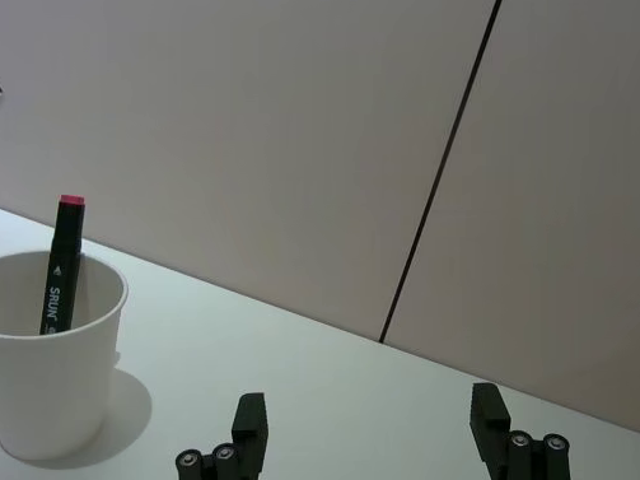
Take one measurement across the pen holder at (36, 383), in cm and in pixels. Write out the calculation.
Actual size ≈ 14.3 cm
Opposite edges: (40, 252), (40, 458)
Apparent size = 458 − 252 = 206 px
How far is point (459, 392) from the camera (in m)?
0.540
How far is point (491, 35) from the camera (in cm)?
42.5
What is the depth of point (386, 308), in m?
0.561
